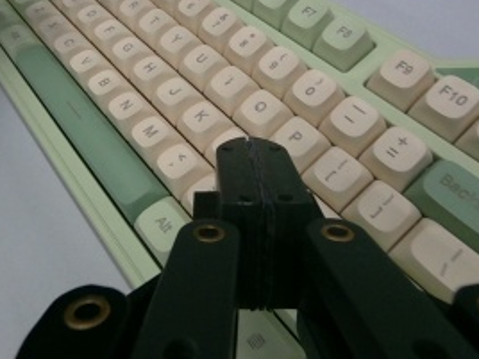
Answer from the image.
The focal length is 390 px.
Q1. Looking at the picture, is the long space bar at pixel 134,188 down or up from the keyboard at pixel 163,50? Just say which. Return JSON.
A1. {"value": "down"}

Q2. Would the keyboard at pixel 163,50 need to be nudged right or left to be horizontally centred in the image? Return JSON.
A2. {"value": "right"}

